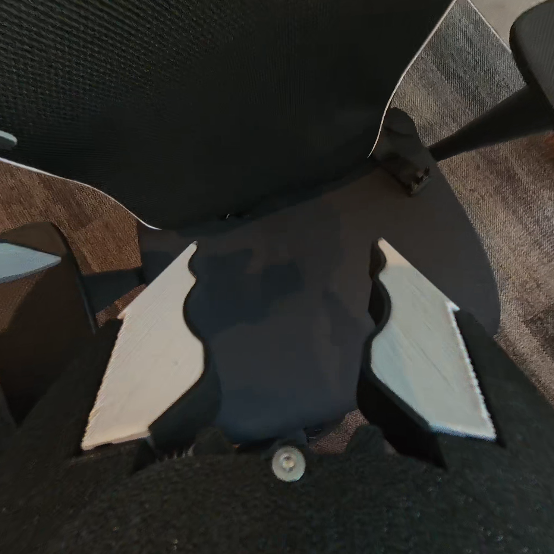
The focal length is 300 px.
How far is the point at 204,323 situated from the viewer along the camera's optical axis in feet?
1.548

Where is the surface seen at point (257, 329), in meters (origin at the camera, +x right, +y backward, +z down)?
(-0.029, -0.469, 0.083)

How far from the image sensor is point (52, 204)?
1.012 m

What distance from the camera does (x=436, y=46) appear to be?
916 mm

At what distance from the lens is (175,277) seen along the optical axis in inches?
4.22

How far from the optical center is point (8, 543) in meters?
0.048

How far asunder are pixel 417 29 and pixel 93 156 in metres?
0.290

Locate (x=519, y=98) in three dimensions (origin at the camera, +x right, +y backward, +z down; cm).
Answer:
(26.0, -30.6, -19.0)

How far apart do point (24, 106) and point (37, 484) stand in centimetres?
23.6

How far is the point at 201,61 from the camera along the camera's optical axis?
0.209 m

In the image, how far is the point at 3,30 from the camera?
16.2cm

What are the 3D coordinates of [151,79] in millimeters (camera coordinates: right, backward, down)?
(-86, -211, -137)

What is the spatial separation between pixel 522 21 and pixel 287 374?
478mm

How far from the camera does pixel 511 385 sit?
68 millimetres

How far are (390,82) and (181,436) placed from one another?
1.165 feet

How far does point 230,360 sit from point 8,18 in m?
0.411

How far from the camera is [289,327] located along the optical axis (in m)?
0.467
